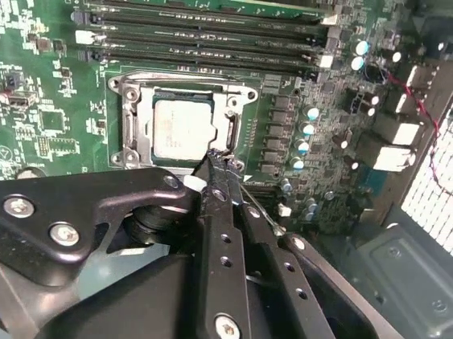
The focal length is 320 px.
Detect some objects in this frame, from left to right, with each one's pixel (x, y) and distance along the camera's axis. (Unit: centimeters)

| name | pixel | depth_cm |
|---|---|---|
| cylindrical capacitor | [285, 184] | 25.3 |
| cylindrical capacitor | [296, 163] | 24.3 |
| cylindrical capacitor | [300, 145] | 23.6 |
| cylindrical capacitor | [306, 128] | 22.9 |
| black memory slot | [308, 72] | 20.6 |
| cylindrical capacitor | [311, 205] | 26.4 |
| cylindrical capacitor | [312, 113] | 22.3 |
| cylindrical capacitor | [340, 141] | 23.4 |
| cylindrical capacitor | [353, 165] | 24.1 |
| cylindrical capacitor | [356, 63] | 20.7 |
| cylindrical capacitor | [360, 47] | 20.3 |
| cylindrical capacitor | [365, 108] | 22.3 |
| cylindrical capacitor | [371, 99] | 21.8 |
| cylindrical capacitor | [373, 74] | 21.0 |
| cylindrical capacitor | [394, 56] | 20.3 |
| red wire | [422, 109] | 19.1 |

